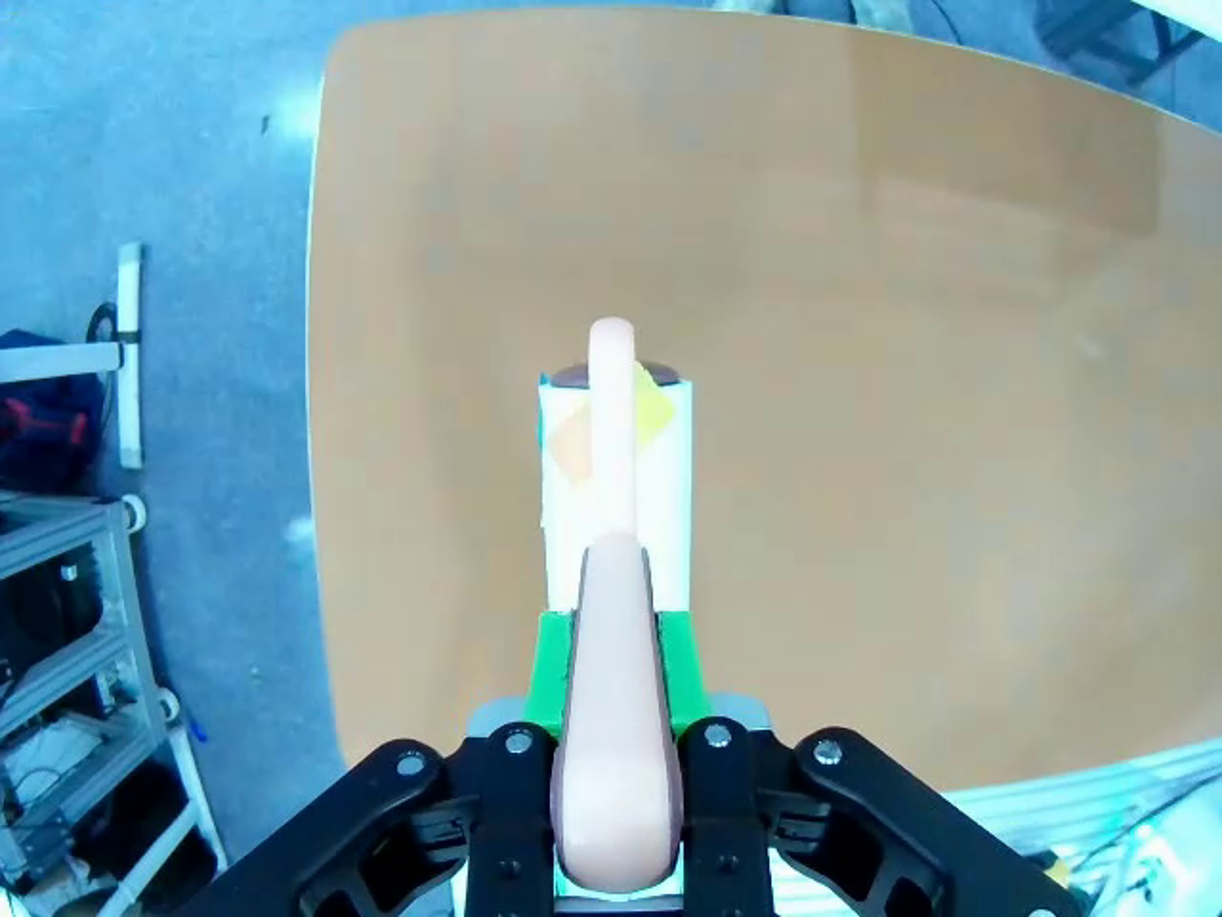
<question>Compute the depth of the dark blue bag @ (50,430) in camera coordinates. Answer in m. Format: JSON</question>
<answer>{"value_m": 1.161}</answer>
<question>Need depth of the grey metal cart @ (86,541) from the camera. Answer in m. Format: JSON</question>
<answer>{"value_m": 1.187}</answer>
